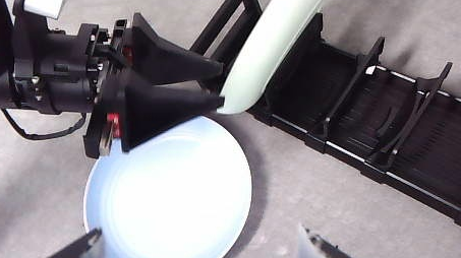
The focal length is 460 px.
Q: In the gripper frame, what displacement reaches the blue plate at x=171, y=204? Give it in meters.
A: 0.042 meters to the left, 0.175 meters down and 0.354 meters forward
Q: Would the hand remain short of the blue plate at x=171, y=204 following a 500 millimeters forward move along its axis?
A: No
